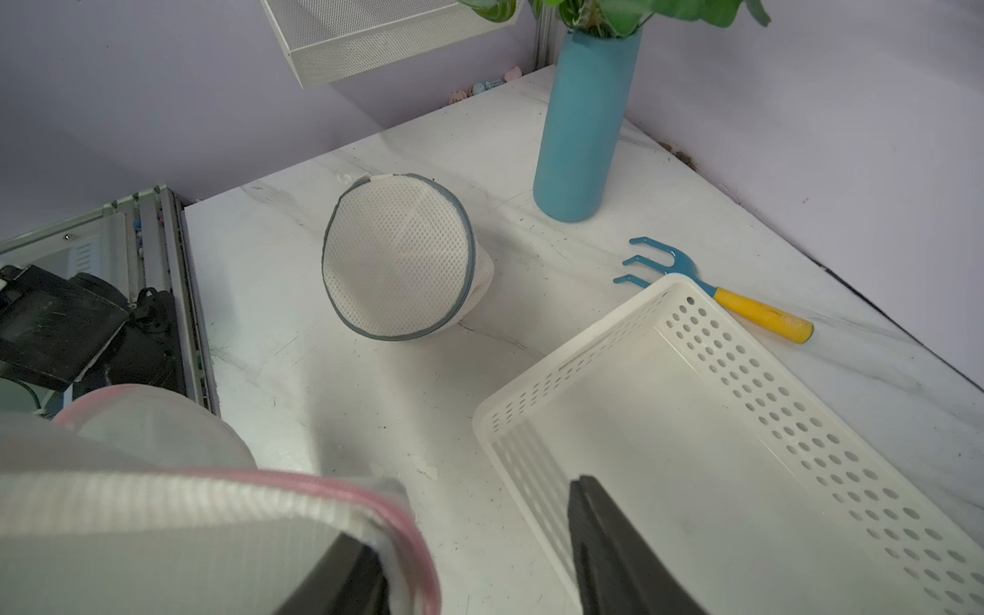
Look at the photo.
the basket at 777,515 horizontal offset from tool tip:
26 cm right
remaining stroke from the jaw tips to the basket at 777,515:
14 cm
remaining end effector advance to the yellow-handled rake:
27 cm
the yellow-handled rake lateral offset from jaws:
33 cm right
